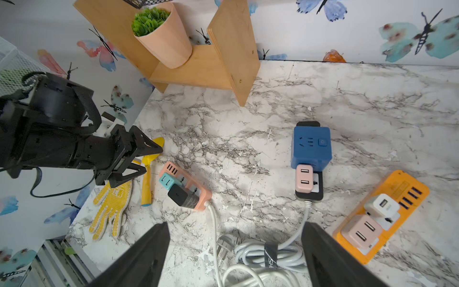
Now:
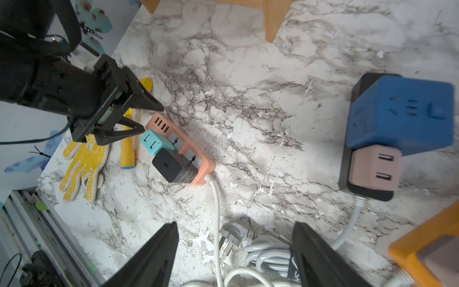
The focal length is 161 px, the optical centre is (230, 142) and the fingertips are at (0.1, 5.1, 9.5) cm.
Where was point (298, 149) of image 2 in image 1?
[267, 175]
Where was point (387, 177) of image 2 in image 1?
[307, 182]
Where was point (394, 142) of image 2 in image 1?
[306, 161]
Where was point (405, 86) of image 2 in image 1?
[306, 130]
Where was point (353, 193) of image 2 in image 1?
[301, 198]
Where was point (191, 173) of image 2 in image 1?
[194, 200]
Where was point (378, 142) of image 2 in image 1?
[300, 163]
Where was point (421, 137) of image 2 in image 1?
[316, 157]
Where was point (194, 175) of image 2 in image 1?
[196, 201]
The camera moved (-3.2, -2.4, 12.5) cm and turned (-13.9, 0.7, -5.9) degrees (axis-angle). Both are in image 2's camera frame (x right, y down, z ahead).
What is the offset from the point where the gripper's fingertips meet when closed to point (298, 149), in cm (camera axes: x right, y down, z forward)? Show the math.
In image 1: (267, 175)
Lens distortion: small
With the camera's turn undone = (267, 175) rotated by (13.9, -0.7, 5.9) degrees = (263, 139)
Shift in x = 263 - 298 = -35 px
Pixels from centre = 263 - 230 = 33 px
Depth = (focal length * move right - pixels from centre * move ahead) / shift = (161 * (-3.2) - 33 * 12.5) / (-35) = (-515.2 - 412.5) / (-35) = -927.7 / (-35) = 26.5 cm
Right of the camera = (x - centre x) * depth / focal length = (298 - 230) * 26.5 / 161 = 11.2 cm
Down from the camera = (y - centre y) * depth / focal length = (149 - 142) * 26.5 / 161 = 1.2 cm
Offset = (right, down, depth) - fingertips = (11.2, 1.2, 26.5) - (0.1, 5.1, 9.5) = (11.1, -3.9, 17.0) cm
Between the fingers? no
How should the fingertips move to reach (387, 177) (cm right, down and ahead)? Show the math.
In image 1: (307, 182)
Lens distortion: small
With the camera's turn undone = (307, 182) rotated by (13.9, -0.7, 5.9) degrees = (300, 149)
Shift in x = 300 - 387 = -87 px
Pixels from centre = 300 - 230 = 70 px
Depth = (focal length * move right - pixels from centre * move ahead) / shift = (161 * (-3.2) - 70 * 12.5) / (-87) = (-515.2 - 875) / (-87) = -1390.2 / (-87) = 16.0 cm
Right of the camera: about 15.7 cm
Down from the camera: about 3.3 cm
Offset = (right, down, depth) - fingertips = (15.7, 3.3, 16.0) - (0.1, 5.1, 9.5) = (15.6, -1.8, 6.5) cm
Between the fingers? no
